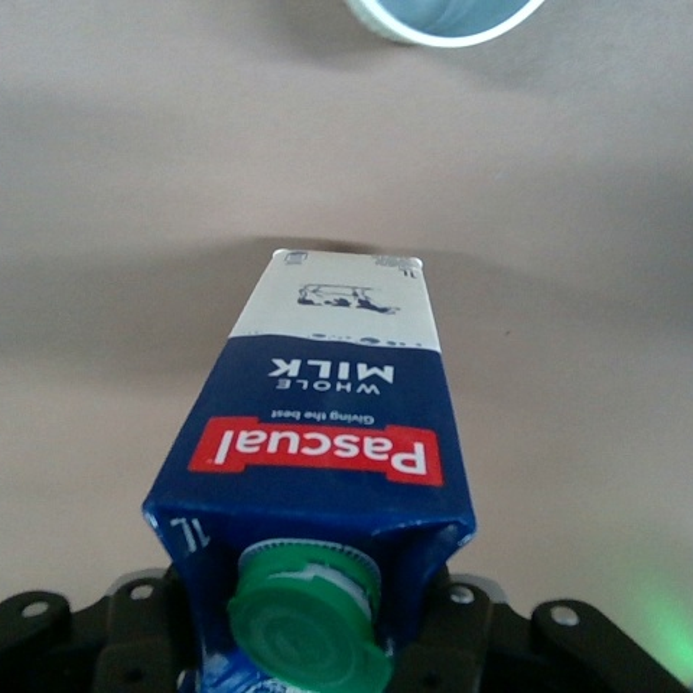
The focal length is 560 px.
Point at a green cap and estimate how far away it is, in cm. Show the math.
Location: (305, 605)
Endpoints: (230, 616), (376, 616)
Size in the image = 376 − 230 = 146 px
Actual size ≈ 2.9 cm
Depth = focal length × actual size ÷ size in the image = 560 × 2.9 ÷ 146 = 11.1 cm
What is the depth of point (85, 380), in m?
0.36
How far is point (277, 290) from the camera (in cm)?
21.6
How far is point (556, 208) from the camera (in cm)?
32.3
